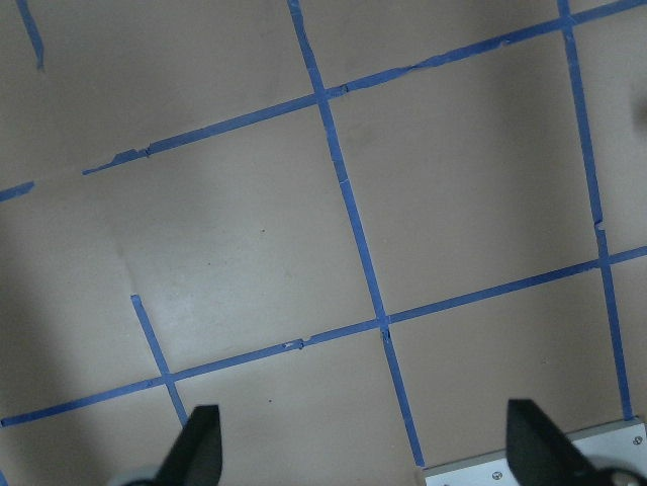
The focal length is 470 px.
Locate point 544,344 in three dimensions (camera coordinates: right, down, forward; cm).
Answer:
(23.5, 11.4, 51.0)

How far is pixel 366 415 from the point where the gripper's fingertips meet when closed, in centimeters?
39.7

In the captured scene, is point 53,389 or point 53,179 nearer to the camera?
point 53,179

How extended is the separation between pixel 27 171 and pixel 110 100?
0.11 metres

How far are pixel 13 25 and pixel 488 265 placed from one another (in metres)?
0.52

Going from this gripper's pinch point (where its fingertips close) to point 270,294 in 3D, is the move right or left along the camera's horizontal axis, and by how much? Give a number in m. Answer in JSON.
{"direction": "left", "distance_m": 0.073}

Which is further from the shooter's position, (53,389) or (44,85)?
(53,389)

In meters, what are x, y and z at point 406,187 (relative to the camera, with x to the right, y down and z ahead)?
(0.078, -0.053, 0.472)

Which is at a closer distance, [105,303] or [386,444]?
[105,303]

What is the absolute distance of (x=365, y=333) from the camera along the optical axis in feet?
1.67

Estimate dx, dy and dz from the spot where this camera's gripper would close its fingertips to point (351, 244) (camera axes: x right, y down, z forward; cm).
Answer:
(1.2, -5.5, 32.6)

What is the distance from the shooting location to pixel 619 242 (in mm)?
485

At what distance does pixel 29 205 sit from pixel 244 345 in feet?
0.86

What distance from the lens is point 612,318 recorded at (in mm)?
503

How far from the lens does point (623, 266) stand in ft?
1.61

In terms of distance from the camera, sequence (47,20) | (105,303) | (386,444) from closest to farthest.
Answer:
(47,20)
(105,303)
(386,444)

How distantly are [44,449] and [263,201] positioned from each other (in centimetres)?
39.2

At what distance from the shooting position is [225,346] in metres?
0.51

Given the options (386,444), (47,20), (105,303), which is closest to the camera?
(47,20)

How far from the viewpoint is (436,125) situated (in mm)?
458

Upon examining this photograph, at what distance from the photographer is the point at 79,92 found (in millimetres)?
451

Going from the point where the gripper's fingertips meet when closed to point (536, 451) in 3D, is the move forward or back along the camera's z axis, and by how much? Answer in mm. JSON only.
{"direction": "back", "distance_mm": 34}

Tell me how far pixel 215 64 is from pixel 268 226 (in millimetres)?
164

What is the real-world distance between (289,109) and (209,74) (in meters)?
0.08

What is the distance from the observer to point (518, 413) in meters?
0.14

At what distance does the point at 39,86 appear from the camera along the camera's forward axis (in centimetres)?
45.0

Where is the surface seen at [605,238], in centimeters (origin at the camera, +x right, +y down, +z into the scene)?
(28.6, -0.2, 48.3)
